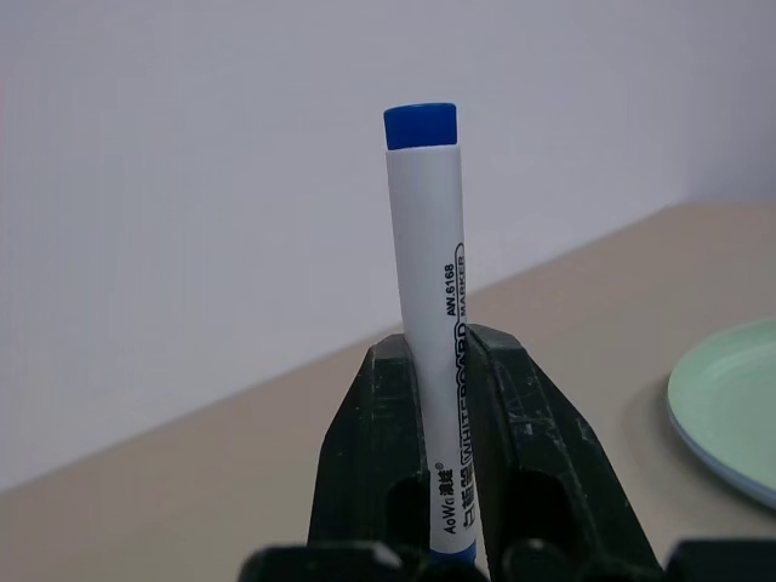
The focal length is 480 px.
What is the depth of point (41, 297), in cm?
49.4
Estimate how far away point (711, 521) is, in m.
0.261
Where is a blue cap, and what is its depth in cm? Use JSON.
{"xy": [422, 126], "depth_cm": 8.4}
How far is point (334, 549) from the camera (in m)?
0.050
